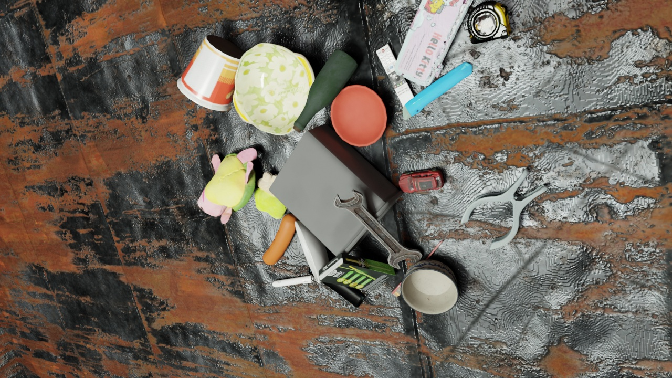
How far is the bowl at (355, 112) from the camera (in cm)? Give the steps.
Opposite edges: (358, 84), (358, 147)
Actual size across the view ≈ 12.4 cm
Size in pixels = 147 - 84 = 63 px
Focal length ≈ 480 px
Depth = focal length * actual size / size in pixels = 480 * 12.4 / 63 = 94.5 cm
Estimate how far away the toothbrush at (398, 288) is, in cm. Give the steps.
Opposite edges: (441, 239), (395, 296)
Actual size across the view ≈ 15.6 cm
Size in pixels = sqrt((441 - 395)^2 + (296 - 239)^2) = 73 px
Depth = focal length * actual size / size in pixels = 480 * 15.6 / 73 = 102.6 cm
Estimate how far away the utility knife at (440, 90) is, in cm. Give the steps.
Opposite edges: (402, 114), (471, 63)
Actual size across the view ≈ 15.6 cm
Size in pixels = sqrt((471 - 402)^2 + (114 - 63)^2) = 86 px
Depth = focal length * actual size / size in pixels = 480 * 15.6 / 86 = 87.1 cm
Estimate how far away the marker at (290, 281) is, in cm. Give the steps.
Opposite edges: (271, 284), (314, 278)
Actual size across the view ≈ 10.7 cm
Size in pixels = sqrt((314 - 271)^2 + (284 - 278)^2) = 43 px
Depth = focal length * actual size / size in pixels = 480 * 10.7 / 43 = 119.4 cm
